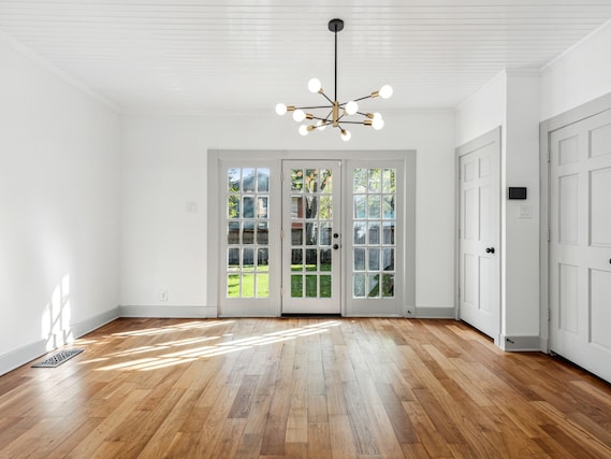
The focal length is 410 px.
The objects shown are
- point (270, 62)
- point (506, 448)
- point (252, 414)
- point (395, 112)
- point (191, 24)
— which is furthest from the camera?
point (395, 112)

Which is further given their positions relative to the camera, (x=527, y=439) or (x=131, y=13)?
(x=131, y=13)

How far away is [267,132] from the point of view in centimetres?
542

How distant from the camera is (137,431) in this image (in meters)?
2.40

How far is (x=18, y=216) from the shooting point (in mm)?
3533

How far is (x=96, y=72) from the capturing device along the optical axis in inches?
163

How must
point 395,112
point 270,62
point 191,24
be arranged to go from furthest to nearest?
point 395,112 → point 270,62 → point 191,24

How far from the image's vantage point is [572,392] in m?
2.97

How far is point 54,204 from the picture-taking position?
4.03 metres

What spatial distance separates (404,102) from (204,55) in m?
2.52

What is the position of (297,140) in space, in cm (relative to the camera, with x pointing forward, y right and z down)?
(540, -10, -117)

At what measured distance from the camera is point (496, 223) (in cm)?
423

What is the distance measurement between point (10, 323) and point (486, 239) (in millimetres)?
4604

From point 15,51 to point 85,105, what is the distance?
44.6 inches

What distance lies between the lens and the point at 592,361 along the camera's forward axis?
10.9ft

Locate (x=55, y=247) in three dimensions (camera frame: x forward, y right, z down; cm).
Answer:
(406, -245, 18)

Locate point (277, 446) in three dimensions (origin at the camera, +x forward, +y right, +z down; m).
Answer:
(2.23, -0.15, 1.18)

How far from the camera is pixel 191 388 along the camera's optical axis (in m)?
3.05

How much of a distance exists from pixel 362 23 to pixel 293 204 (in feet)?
8.94

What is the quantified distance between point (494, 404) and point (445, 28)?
2.79 m

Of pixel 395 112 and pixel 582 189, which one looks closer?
pixel 582 189

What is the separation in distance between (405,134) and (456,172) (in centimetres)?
82

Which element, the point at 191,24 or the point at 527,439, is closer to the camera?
the point at 527,439
